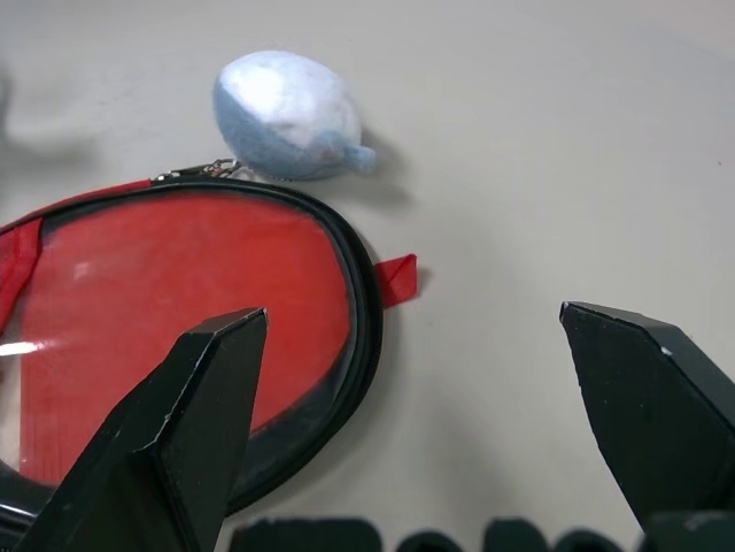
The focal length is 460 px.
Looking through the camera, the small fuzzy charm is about 21.6 cm away.
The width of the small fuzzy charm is 7.1 cm.
